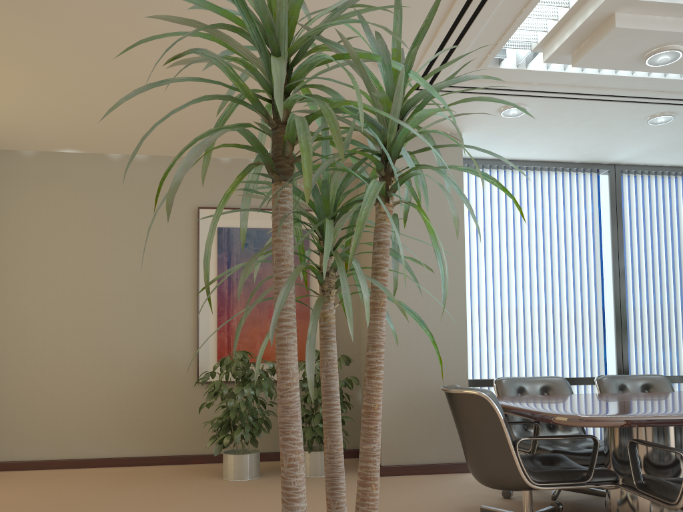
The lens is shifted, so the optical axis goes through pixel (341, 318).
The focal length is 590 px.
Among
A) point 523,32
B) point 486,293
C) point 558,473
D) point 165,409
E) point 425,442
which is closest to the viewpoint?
point 558,473

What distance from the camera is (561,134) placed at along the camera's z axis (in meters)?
5.40

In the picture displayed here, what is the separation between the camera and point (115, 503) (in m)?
4.19

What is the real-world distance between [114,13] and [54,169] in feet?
8.93

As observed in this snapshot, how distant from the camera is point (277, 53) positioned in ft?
4.09

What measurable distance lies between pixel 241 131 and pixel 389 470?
430 cm

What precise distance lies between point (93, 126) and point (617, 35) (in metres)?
4.11

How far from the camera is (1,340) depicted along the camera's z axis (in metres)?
5.53

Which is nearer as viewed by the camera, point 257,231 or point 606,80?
point 606,80

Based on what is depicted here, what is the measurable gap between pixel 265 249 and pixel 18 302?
5.18 m

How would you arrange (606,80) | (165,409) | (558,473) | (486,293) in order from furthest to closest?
(486,293) → (165,409) → (606,80) → (558,473)

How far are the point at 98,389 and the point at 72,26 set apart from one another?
3283mm

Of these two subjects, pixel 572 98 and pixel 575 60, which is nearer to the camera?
pixel 575 60

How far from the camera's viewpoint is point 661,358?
633 centimetres

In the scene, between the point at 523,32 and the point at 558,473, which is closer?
the point at 558,473

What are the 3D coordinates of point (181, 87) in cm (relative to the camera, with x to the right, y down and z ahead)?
(-119, -172, 437)

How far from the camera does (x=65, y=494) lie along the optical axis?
4499 mm

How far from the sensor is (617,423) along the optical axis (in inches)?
106

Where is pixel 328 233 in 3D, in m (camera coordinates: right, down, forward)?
(-0.03, -0.17, 1.19)

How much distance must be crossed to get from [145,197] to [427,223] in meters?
5.01

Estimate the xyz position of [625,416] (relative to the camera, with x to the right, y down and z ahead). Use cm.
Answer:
(131, 45, 271)

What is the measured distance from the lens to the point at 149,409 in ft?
18.6

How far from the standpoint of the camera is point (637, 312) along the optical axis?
632 cm
